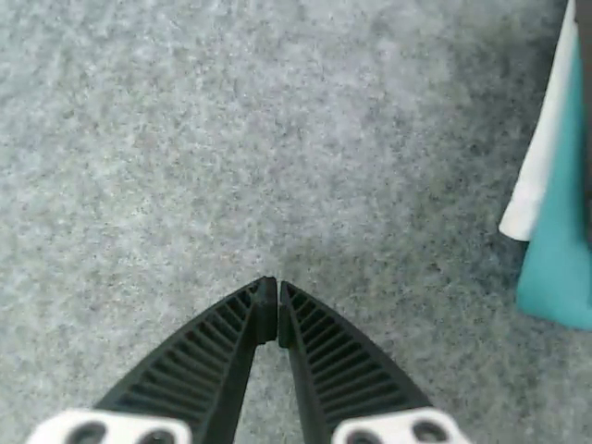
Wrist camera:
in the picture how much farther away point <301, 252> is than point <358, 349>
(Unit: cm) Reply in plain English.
The camera's distance to point <301, 252> is greater than its distance to point <358, 349> by 3.7 cm.
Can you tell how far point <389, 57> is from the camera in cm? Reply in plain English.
Point <389, 57> is at a depth of 14.2 cm.
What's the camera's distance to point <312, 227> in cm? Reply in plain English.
The depth of point <312, 227> is 13.8 cm.
